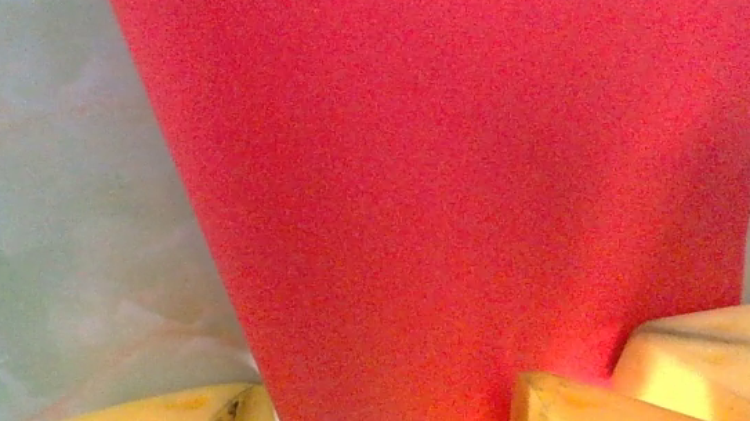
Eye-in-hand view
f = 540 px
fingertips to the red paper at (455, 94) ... Right: 0 inches, then up: 2 inches, then forward: 0 inches
